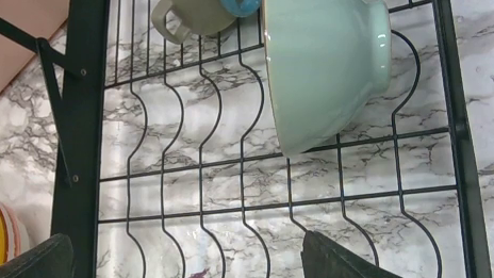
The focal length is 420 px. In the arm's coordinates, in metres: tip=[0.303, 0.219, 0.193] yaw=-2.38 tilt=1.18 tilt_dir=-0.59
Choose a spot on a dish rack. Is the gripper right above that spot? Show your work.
Dish rack: at (184, 212)
Going straight down, the gripper lands at: (311, 269)
Offset right in the picture ≈ -0.102 m
Offset up in the picture ≈ 0.051 m
Picture right, in the arm's axes = (cos(yaw), sin(yaw)) = (cos(-2.38), sin(-2.38)) = (-0.724, -0.690)
Picture up, in the arm's axes = (-sin(yaw), cos(yaw)) = (0.690, -0.724)
Move = offset right × picture right + offset up × picture up = -0.102 × (-0.724, -0.690) + 0.051 × (0.690, -0.724) = (0.109, 0.033) m
Target = tip + move = (0.303, 0.219) + (0.109, 0.033) = (0.412, 0.252) m
Length of the move = √(0.109² + 0.033²) = 0.114 m
Lined up (within 0.02 m)? 0.114 ≥ 0.02, so no
